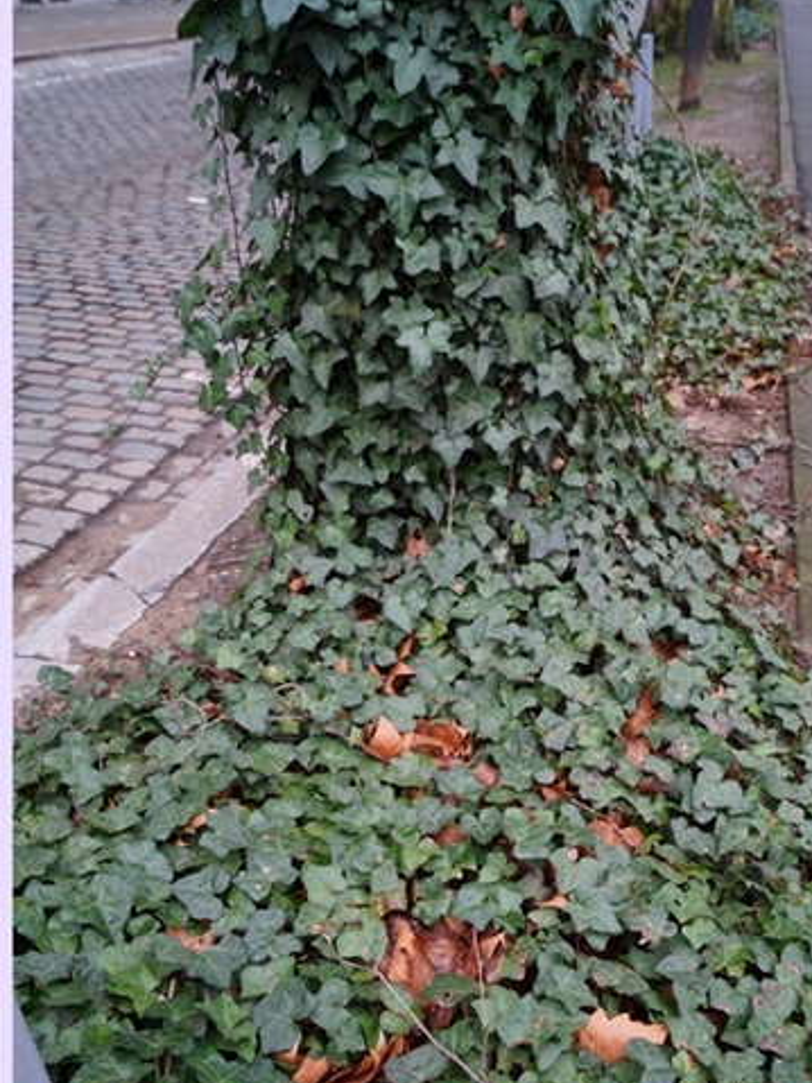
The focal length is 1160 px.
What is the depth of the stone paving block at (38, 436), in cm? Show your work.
Endpoints: (13, 432), (57, 435)
Real size ≈ 18.9 cm
Size in the image = sqrt((57 - 13)^2 + (435 - 432)^2) = 44 px
Depth = focal length * real size / size in the image = 1160 * 18.9 / 44 = 498.3 cm
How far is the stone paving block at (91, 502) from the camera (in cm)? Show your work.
Endpoints: (65, 505), (112, 499)
Real size ≈ 18.4 cm
Size in the image = sqrt((112 - 65)^2 + (505 - 499)^2) = 47 px
Depth = focal length * real size / size in the image = 1160 * 18.4 / 47 = 454.1 cm
